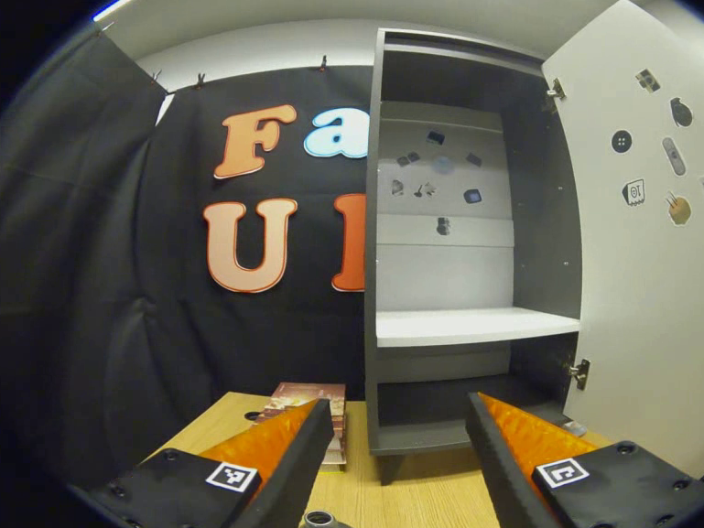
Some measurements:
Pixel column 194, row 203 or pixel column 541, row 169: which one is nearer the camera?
Pixel column 541, row 169.

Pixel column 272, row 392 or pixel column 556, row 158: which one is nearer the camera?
Pixel column 556, row 158.

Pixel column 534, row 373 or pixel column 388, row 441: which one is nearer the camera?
Pixel column 388, row 441.

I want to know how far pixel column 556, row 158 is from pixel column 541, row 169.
About 6.1 centimetres.

